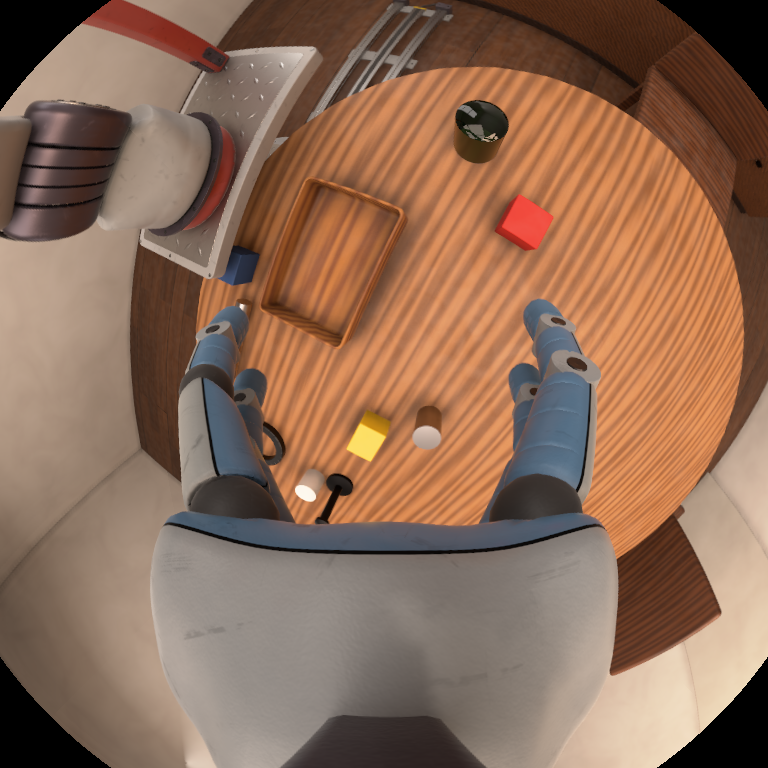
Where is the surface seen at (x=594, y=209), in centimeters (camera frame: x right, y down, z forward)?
(29.2, -24.2, 26.4)

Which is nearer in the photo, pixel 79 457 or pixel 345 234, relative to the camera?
pixel 345 234

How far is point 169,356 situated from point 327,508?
171.8cm

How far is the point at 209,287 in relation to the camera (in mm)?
426

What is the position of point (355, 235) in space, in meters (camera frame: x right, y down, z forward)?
(-0.039, -0.202, 0.349)

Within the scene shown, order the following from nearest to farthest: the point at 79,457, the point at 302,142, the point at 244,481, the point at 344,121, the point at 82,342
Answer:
the point at 244,481 < the point at 344,121 < the point at 302,142 < the point at 82,342 < the point at 79,457

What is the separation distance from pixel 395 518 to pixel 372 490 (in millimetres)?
92

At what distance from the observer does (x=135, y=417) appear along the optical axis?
6.241 ft

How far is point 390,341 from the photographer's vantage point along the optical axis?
406 millimetres

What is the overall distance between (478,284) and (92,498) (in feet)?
10.170

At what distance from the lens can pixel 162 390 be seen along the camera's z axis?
64.86 inches

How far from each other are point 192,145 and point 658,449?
87.4cm

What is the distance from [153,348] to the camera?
1.510 m

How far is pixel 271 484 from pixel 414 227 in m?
0.353

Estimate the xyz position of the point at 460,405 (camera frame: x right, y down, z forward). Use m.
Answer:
(0.117, 0.033, 0.424)

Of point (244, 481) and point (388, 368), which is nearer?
point (244, 481)

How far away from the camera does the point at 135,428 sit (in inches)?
76.42

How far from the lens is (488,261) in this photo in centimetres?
33.3

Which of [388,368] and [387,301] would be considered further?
[388,368]

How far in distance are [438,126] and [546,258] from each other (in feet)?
0.767

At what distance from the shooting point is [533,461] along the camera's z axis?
48 mm

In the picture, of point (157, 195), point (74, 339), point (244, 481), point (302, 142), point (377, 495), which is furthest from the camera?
point (74, 339)

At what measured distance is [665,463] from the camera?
1.246ft
